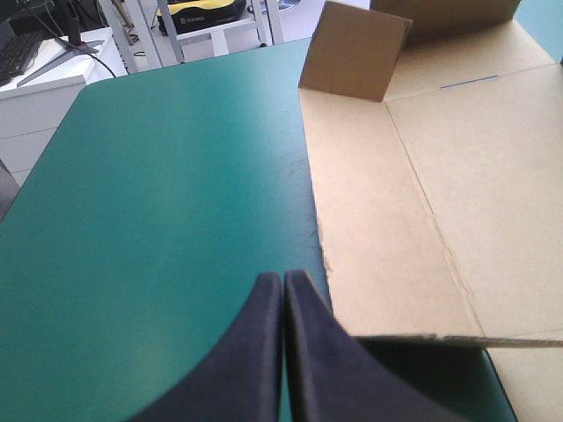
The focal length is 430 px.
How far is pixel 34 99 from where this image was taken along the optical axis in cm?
138.7

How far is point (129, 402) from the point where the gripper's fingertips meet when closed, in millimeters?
232

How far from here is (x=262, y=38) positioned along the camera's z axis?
7.101 feet

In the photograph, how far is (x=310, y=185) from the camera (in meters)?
0.437

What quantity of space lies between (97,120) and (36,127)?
970mm

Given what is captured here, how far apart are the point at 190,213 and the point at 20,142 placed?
130.7cm

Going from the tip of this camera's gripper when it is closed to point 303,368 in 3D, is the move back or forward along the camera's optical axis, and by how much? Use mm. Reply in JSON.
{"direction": "back", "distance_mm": 46}

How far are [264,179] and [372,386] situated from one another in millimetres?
396

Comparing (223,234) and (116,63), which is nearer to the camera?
(223,234)

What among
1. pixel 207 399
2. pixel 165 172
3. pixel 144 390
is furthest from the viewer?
pixel 165 172

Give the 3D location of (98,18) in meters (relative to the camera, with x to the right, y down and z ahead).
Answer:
(-0.846, -0.808, 2.067)

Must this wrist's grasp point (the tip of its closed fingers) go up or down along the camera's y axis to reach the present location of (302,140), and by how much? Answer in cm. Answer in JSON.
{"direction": "up", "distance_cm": 8.9}

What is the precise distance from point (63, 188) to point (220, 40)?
178.3 cm

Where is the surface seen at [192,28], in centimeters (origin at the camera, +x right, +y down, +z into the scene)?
(-42.3, -79.6, 215.9)

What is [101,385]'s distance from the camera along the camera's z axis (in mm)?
309

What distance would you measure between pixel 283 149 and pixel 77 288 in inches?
9.90

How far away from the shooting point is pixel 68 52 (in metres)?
1.530

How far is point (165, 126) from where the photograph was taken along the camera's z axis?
0.588 metres

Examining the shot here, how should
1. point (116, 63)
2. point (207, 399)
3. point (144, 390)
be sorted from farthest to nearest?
point (116, 63), point (144, 390), point (207, 399)

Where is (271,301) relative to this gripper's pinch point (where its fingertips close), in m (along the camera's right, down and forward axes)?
(-0.003, -0.006, -0.022)

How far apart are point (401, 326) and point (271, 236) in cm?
18.7

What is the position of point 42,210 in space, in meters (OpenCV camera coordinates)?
(-0.260, 0.024, 0.486)

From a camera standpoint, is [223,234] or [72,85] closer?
[223,234]

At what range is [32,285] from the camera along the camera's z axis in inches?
15.68

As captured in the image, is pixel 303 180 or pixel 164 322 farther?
pixel 303 180

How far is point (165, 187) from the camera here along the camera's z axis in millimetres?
479

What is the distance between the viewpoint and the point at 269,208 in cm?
42.2
